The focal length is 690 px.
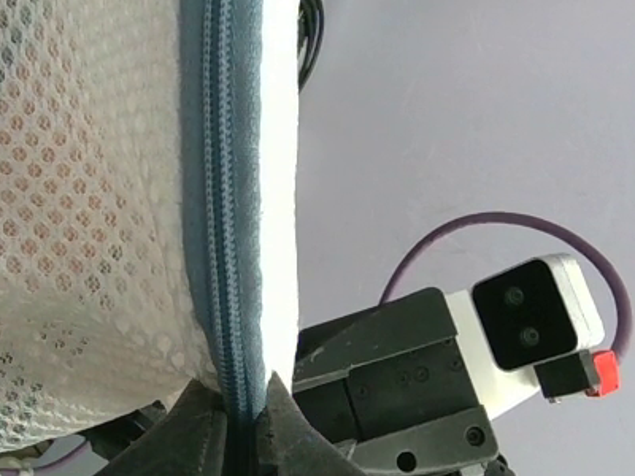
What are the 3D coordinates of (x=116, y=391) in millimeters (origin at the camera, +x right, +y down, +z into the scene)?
(-45, 35, 150)

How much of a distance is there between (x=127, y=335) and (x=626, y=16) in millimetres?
690

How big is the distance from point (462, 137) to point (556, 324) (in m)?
0.468

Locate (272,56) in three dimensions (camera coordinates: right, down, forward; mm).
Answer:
(-7, -26, 101)

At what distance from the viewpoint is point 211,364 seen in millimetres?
115

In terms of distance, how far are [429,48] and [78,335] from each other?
0.668 meters

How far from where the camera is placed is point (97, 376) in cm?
14.9

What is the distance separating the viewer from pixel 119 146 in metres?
0.136

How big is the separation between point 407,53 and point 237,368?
27.45 inches

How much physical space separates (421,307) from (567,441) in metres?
0.478

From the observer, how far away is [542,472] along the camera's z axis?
68.7 cm

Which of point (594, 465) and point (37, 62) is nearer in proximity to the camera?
point (37, 62)

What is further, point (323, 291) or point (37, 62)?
point (323, 291)

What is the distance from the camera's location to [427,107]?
2.464 feet

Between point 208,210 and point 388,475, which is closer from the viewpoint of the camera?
point 208,210

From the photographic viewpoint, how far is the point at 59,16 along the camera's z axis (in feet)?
0.484

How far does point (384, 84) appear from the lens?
76.7cm

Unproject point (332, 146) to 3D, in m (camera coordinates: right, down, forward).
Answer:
(0.015, -0.100, 0.781)

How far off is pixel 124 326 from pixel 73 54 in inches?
2.32

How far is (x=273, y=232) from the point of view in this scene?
110 millimetres

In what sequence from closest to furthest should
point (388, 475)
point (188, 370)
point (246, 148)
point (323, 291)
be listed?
1. point (246, 148)
2. point (188, 370)
3. point (388, 475)
4. point (323, 291)

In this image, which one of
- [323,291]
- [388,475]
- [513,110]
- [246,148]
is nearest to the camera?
[246,148]

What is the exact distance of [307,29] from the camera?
72.6 cm
